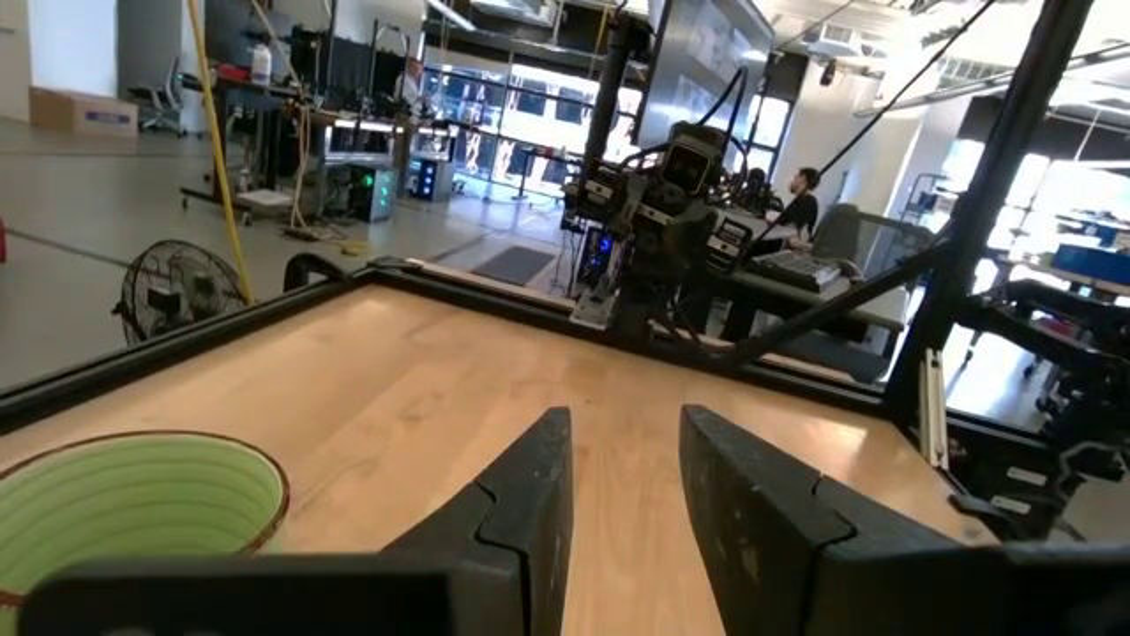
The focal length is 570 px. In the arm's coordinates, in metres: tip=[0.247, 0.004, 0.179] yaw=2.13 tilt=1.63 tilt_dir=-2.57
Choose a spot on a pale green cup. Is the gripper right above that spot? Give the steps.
Pale green cup: at (159, 493)
Going straight down, the gripper lands: below the picture
Error right in the picture ≈ -0.146 m
Error up in the picture ≈ 0.091 m
Picture right, in the arm's axes = (cos(yaw), sin(yaw)) = (cos(2.13), sin(2.13)) = (-0.531, 0.848)
Picture up, in the arm's axes = (-sin(yaw), cos(yaw)) = (-0.848, -0.531)
Move = error right × picture right + error up × picture up = -0.146 × (-0.531, 0.848) + 0.091 × (-0.848, -0.531) = (0.000, -0.172) m
Target = tip + move = (0.247, 0.004) + (0.000, -0.172) = (0.247, -0.168) m
Length of the move = √(0.000² + (-0.172)²) = 0.172 m
Lined up (within 0.02 m)? 0.172 ≥ 0.02, so no
